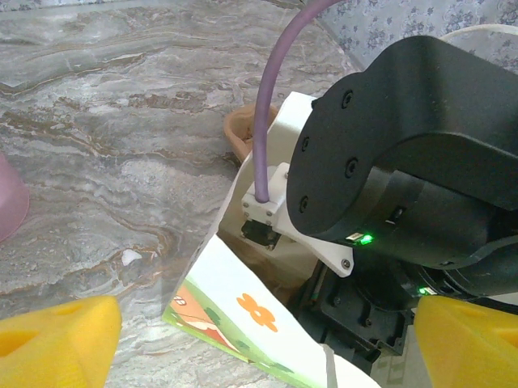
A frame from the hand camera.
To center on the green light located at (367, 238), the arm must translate right.
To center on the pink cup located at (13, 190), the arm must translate left.
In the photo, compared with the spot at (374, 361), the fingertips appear higher.
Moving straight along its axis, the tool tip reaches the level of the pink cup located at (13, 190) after 22.1 centimeters.
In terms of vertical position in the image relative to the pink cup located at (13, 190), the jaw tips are further down.
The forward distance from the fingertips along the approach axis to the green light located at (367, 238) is 1.6 centimeters.
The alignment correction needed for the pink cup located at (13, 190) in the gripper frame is 26.0 centimeters to the left and 6.3 centimeters down.
